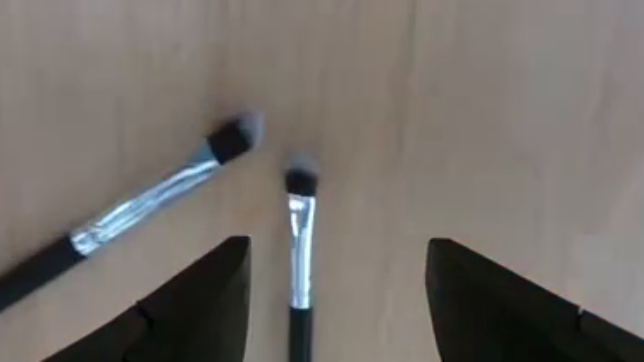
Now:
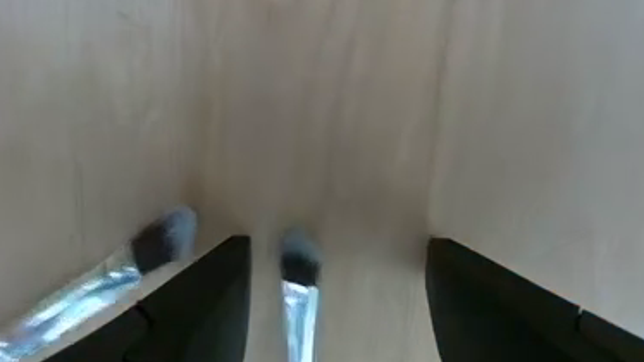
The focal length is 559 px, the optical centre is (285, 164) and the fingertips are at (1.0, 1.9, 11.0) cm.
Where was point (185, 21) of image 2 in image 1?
out of view
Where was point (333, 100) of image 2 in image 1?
[327, 40]
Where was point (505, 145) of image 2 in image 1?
[464, 81]
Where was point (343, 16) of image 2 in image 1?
out of view
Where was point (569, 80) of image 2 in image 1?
[513, 27]
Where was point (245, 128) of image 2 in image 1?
[257, 65]
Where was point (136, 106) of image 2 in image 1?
[169, 47]
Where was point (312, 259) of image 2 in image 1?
[311, 172]
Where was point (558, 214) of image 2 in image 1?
[505, 141]
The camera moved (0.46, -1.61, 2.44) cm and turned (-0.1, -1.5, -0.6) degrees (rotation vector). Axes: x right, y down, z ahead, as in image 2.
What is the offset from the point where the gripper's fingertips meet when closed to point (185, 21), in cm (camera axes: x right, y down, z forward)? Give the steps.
Same point in image 1: out of view, so can't triangulate
Depth by eye ≈ 9.7 cm
Right of the camera = (x - centre x) · depth / focal length = (185 - 285) · 9.7 / 559 = -1.7 cm
Down from the camera = (y - centre y) · depth / focal length = (21 - 164) · 9.7 / 559 = -2.5 cm
From the fingertips = (right, down, depth) - fingertips = (-1.7, -2.5, 9.7) - (1.0, 1.9, 11.0) = (-2.7, -4.4, -1.3) cm
Is that point where the fingertips would close? no
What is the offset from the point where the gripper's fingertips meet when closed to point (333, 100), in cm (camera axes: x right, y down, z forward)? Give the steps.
Same point in image 1: (327, 40)
Lens distortion: small
Without the rotation = (327, 40) rotated by (0.1, 1.5, 0.6) degrees = (343, 39)
Shift in y = 39 - 100 = -61 px
Pixels from centre = 39 - 164 = -125 px
Depth = (focal length · move down - pixels from centre · move ahead) / shift = (559 · (-1.61) - (-125) · 2.44) / (-61) = (-899.99 - (-305)) / (-61) = -594.99 / (-61) = 9.8 cm
Right of the camera = (x - centre x) · depth / focal length = (333 - 285) · 9.8 / 559 = 0.8 cm
Down from the camera = (y - centre y) · depth / focal length = (100 - 164) · 9.8 / 559 = -1.1 cm
From the fingertips = (right, down, depth) - fingertips = (0.8, -1.1, 9.8) - (1.0, 1.9, 11.0) = (-0.2, -3.0, -1.2) cm
Is that point where the fingertips would close? no
